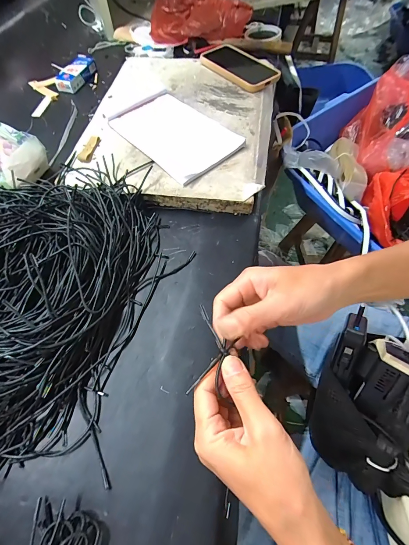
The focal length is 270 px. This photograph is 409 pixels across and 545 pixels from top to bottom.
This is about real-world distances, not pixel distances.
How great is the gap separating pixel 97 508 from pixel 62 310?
18.2 centimetres

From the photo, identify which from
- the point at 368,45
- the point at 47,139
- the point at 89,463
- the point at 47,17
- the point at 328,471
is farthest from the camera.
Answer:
the point at 368,45

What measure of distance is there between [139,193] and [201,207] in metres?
0.091

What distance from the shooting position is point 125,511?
9.22 inches

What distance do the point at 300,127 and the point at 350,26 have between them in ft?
7.246

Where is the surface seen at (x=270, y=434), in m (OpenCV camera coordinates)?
(0.042, 0.106, 0.183)

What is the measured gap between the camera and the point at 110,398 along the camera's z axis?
0.277 meters

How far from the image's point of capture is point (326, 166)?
59.1 centimetres

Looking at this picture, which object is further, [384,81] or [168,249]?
[384,81]

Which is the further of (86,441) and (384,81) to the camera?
(384,81)

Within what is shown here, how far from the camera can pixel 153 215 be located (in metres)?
0.382

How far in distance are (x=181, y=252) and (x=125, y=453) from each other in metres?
0.229

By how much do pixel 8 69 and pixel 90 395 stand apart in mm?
711

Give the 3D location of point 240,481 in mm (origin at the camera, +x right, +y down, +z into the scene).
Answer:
(22, 134, 179)

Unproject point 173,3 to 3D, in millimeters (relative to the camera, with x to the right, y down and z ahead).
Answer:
(-83, -701, 689)

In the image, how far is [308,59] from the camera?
1523 millimetres

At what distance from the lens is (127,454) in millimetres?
253

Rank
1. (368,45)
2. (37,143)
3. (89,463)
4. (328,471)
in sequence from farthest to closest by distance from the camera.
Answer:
(368,45) → (37,143) → (328,471) → (89,463)

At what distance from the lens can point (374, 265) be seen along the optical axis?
0.806 feet

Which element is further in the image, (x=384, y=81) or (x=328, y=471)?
(x=384, y=81)

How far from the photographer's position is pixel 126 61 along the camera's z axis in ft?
1.971

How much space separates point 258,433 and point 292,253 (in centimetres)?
104.9

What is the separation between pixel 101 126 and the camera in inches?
17.76
